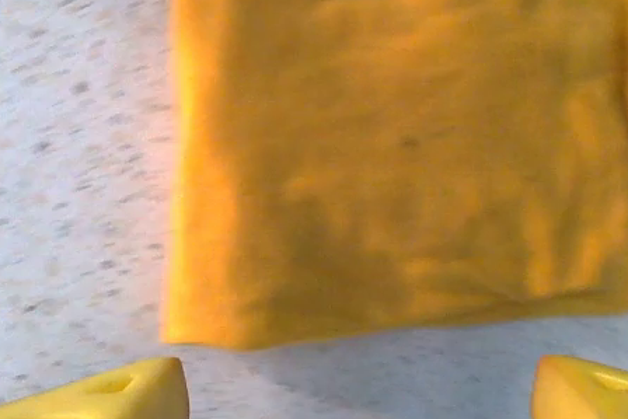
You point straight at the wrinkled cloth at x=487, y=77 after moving 5.8cm right and 0.6cm up.
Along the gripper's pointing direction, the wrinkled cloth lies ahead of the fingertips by 16.9cm.
